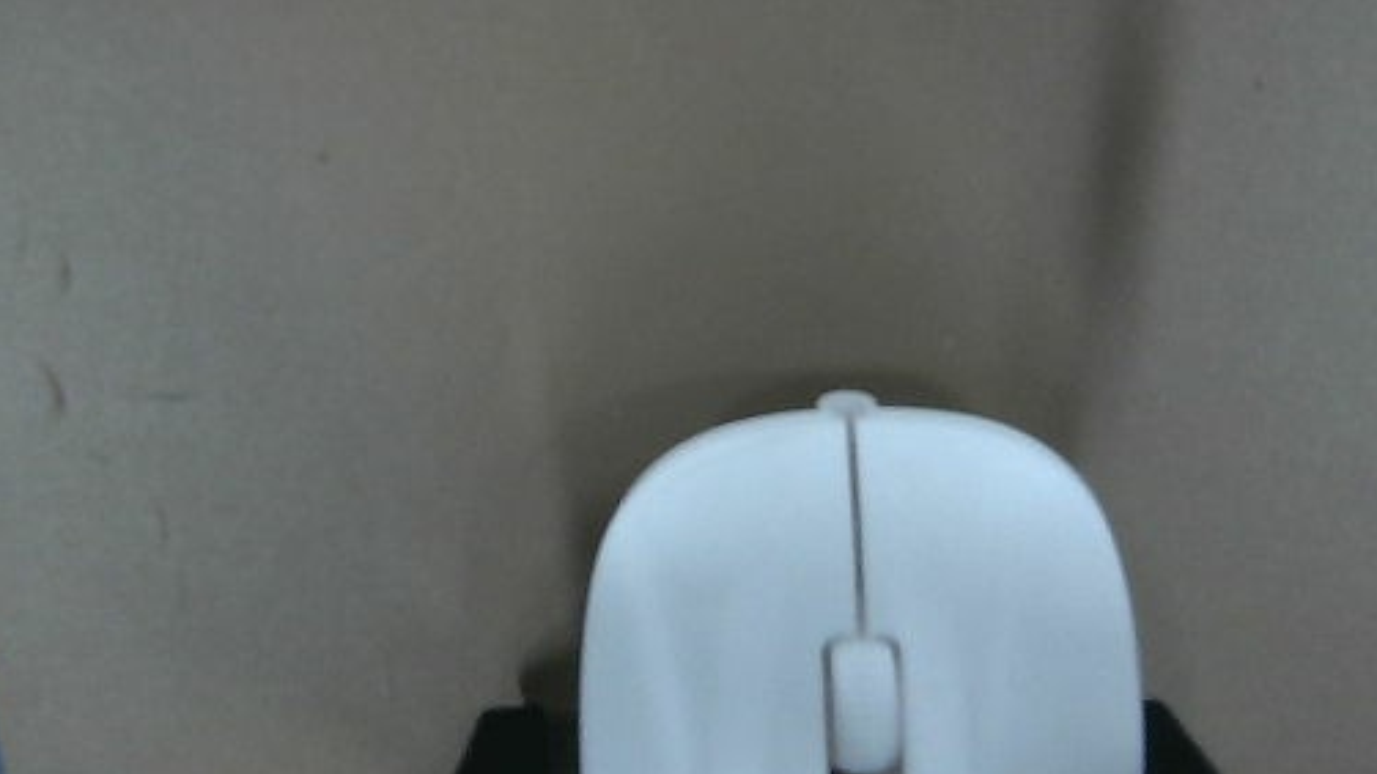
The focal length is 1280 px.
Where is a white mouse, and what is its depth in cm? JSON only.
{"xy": [862, 747], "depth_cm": 12.8}
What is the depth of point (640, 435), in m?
0.14
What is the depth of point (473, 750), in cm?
14.0
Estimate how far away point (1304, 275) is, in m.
0.13
